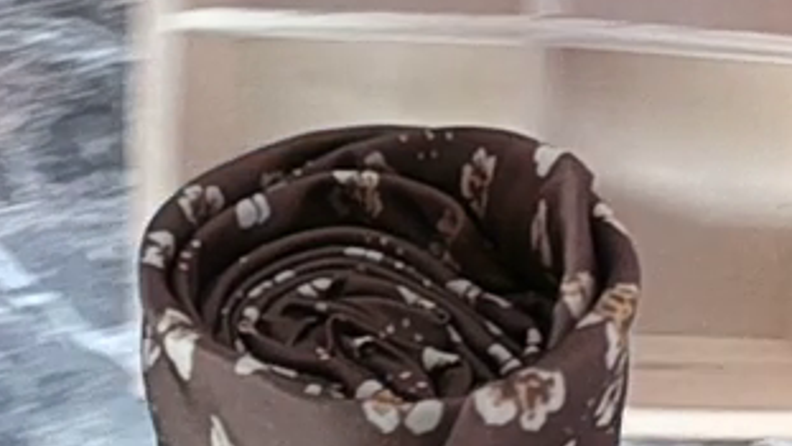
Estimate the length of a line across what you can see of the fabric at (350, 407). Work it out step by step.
Actual size ≈ 5.2 cm
Endpoints: (145, 383), (618, 440)
Size in the image = sqrt((618 - 145)^2 + (440 - 383)^2) = 476 px
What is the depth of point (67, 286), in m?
0.236
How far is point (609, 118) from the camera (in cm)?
20.8
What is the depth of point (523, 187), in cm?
10.9
